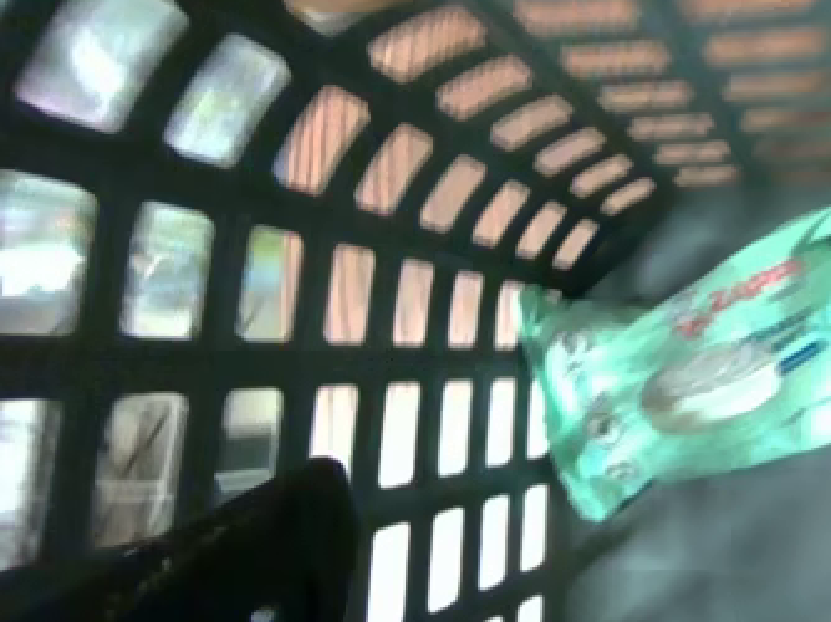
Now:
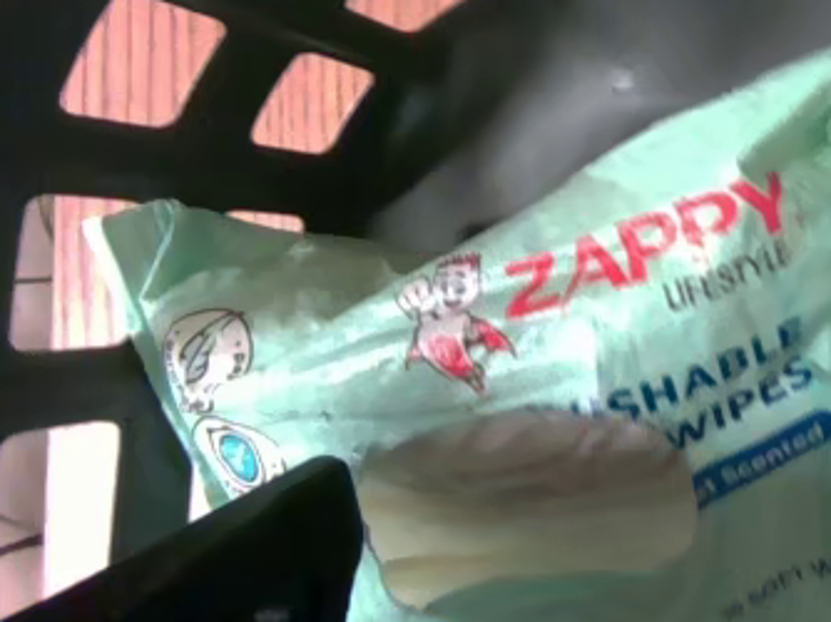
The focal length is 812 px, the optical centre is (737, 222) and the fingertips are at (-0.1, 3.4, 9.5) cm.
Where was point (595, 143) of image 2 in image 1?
[693, 254]
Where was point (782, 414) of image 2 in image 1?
[805, 341]
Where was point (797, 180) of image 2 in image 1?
[806, 259]
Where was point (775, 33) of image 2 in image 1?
[772, 206]
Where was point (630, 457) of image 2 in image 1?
[754, 360]
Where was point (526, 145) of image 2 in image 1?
[657, 257]
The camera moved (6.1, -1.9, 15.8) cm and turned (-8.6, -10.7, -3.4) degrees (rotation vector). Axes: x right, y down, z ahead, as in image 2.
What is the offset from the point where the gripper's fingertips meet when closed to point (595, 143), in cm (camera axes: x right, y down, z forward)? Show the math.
Same point in image 1: (693, 254)
Lens distortion: small
Corrected for the turn = (693, 254) rotated by (8.6, 10.7, 3.4) degrees = (848, 133)
Disparity in x = 848 − 595 = 253 px
Pixels from centre = 848 − 737 = 111 px
Depth = (focal length × move right − pixels from centre × move ahead) ÷ disparity = (812 × 6.1 − 111 × 15.8) ÷ 253 = (4953.2 − 1753.8) ÷ 253 = 3199.4 ÷ 253 = 12.6 cm
Right of the camera = (x − centre x) × depth ÷ focal length = (595 − 737) × 12.6 ÷ 812 = -2.2 cm
Down from the camera = (y − centre y) × depth ÷ focal length = (143 − 222) × 12.6 ÷ 812 = -1.2 cm
Offset = (right, down, depth) − fingertips = (-2.2, -1.2, 12.6) − (-0.1, 3.4, 9.5) = (-2.1, -4.6, 3.1) cm
Is that point where the fingertips would close? no
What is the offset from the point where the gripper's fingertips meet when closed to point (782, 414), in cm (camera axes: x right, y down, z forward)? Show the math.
Same point in image 1: (805, 341)
Lens distortion: small
Corrected for the turn = (805, 341) rotated by (8.6, 10.7, 3.4) degrees = (957, 228)
Disparity in y = 228 − 414 = -186 px
Pixels from centre = 228 − 222 = 6 px
Depth = (focal length × move down − pixels from centre × move ahead) ÷ disparity = (812 × (-1.9) − 6 × 15.8) ÷ (-186) = (-1542.8 − 94.8) ÷ (-186) = -1637.6 ÷ (-186) = 8.8 cm
Right of the camera = (x − centre x) × depth ÷ focal length = (782 − 737) × 8.8 ÷ 812 = 0.5 cm
Down from the camera = (y − centre y) × depth ÷ focal length = (414 − 222) × 8.8 ÷ 812 = 2.1 cm
Offset = (right, down, depth) − fingertips = (0.5, 2.1, 8.8) − (-0.1, 3.4, 9.5) = (0.6, -1.3, -0.7) cm
Is that point where the fingertips would close? maybe
